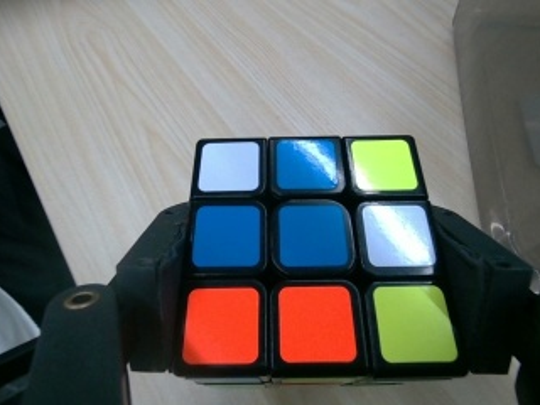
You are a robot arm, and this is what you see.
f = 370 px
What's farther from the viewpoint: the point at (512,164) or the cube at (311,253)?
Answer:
The point at (512,164)
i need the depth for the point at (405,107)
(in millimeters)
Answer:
213mm
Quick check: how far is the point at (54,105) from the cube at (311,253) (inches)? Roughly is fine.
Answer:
9in
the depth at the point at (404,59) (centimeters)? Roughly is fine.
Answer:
23cm
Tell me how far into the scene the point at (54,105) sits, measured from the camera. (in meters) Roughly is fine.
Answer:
0.23m
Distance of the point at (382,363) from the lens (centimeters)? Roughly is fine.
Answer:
7cm
